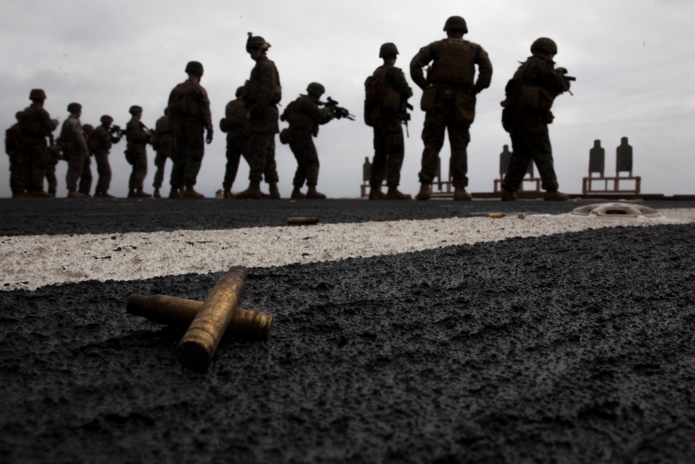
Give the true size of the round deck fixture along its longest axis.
About 0.27 m.

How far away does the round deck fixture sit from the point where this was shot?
About 2.17 m.

